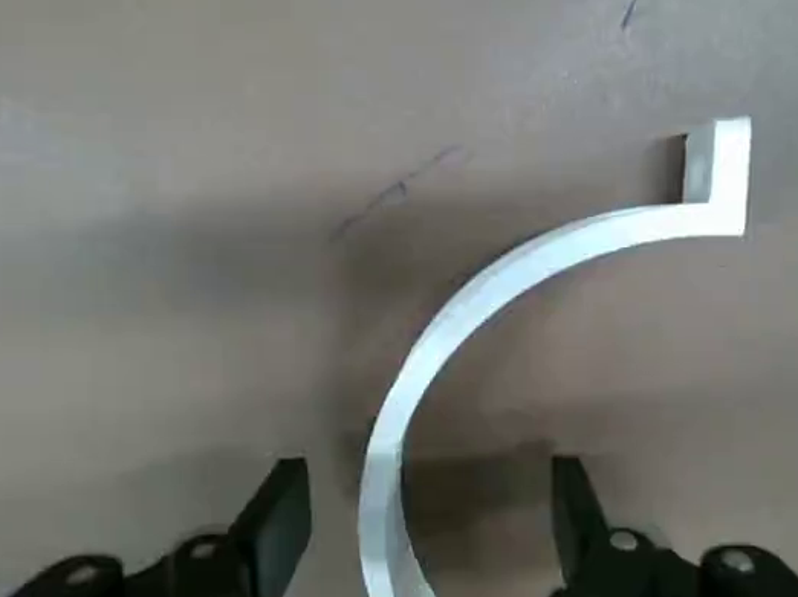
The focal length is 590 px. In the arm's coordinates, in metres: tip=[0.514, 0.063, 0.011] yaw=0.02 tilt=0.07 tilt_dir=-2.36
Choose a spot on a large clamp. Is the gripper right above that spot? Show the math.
Large clamp: at (511, 274)
Going straight down, the gripper lands at: (436, 465)
Offset right in the picture ≈ 0.019 m
Offset up in the picture ≈ 0.058 m
Picture right, in the arm's axes = (cos(yaw), sin(yaw)) = (cos(0.02), sin(0.02)) = (1.000, 0.020)
Picture up, in the arm's axes = (-sin(yaw), cos(yaw)) = (-0.020, 1.000)
Move = offset right * picture right + offset up * picture up = 0.019 * (1.000, 0.020) + 0.058 * (-0.020, 1.000) = (0.018, 0.058) m
New position = tip + move = (0.514, 0.063) + (0.018, 0.058) = (0.532, 0.121) m
Distance to move = sqrt(0.018^2 + 0.058^2) = 0.061 m
Lined up (within 0.02 m)? 0.061 >= 0.02, so no
